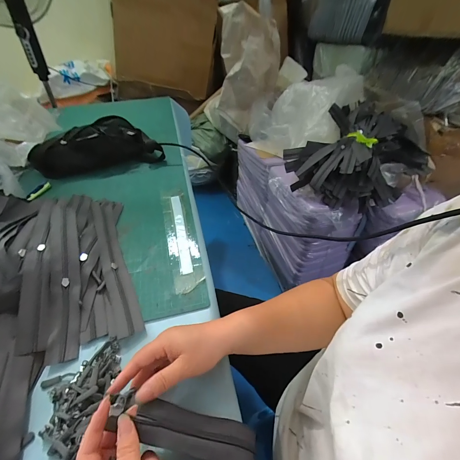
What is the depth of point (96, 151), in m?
0.643
